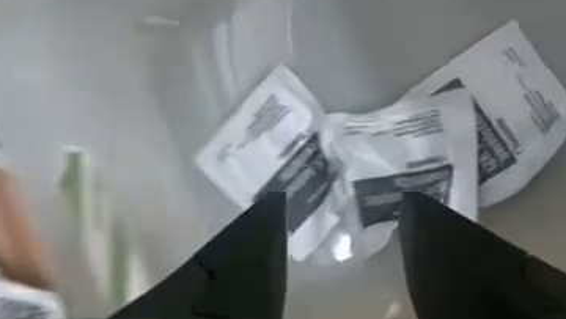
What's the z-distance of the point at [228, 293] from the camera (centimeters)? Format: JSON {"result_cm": 6.5}
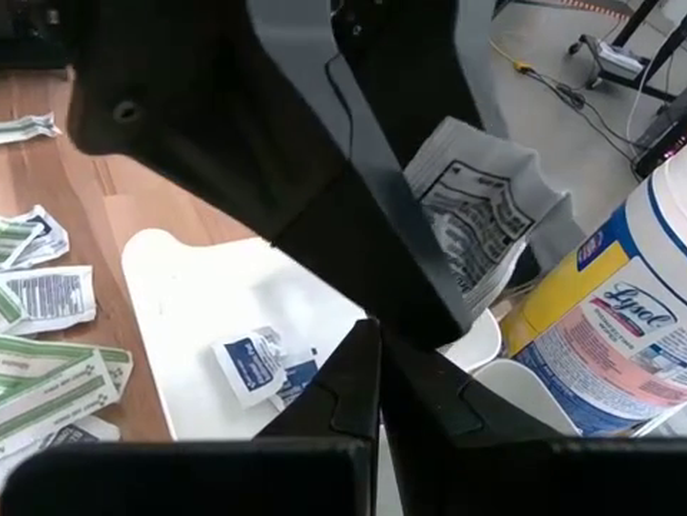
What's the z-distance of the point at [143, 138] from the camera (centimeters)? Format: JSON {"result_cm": 8.9}
